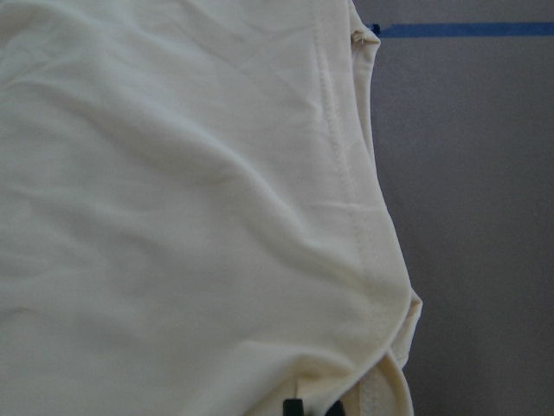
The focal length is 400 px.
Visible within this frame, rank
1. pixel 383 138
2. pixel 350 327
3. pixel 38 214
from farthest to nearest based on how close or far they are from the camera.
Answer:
pixel 383 138 → pixel 38 214 → pixel 350 327

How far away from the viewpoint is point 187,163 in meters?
0.212

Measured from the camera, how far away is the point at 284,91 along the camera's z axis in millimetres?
229

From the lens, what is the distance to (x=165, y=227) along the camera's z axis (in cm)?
20.1

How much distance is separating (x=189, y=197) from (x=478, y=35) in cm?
19.8

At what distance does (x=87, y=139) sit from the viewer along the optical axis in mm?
214

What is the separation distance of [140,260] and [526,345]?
0.613 feet

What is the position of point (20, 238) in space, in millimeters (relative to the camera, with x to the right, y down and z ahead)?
(-124, 15, 193)

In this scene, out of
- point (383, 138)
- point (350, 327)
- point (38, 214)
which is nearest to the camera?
point (350, 327)

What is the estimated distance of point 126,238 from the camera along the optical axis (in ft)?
0.650

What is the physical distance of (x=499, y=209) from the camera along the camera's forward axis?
0.208 metres

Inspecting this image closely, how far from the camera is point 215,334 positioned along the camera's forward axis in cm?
17.7

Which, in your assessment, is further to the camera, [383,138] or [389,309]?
[383,138]

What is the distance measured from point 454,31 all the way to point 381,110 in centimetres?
7.3

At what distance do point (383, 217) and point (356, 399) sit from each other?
8.2 centimetres

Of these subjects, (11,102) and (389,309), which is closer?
(389,309)

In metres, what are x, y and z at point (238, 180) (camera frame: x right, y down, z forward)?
(-0.021, -0.014, 0.209)

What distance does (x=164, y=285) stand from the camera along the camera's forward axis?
0.188m

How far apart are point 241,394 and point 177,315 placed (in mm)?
45

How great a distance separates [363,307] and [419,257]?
44 millimetres

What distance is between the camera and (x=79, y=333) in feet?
0.589

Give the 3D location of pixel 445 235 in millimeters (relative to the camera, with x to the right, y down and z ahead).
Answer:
(85, 15, 204)

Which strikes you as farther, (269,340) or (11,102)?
(11,102)
